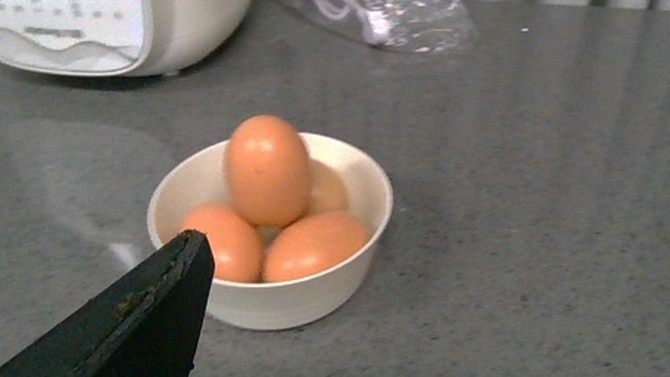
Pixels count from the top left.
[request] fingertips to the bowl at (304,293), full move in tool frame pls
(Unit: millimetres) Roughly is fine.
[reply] left by 48, then down by 130, then forward by 111
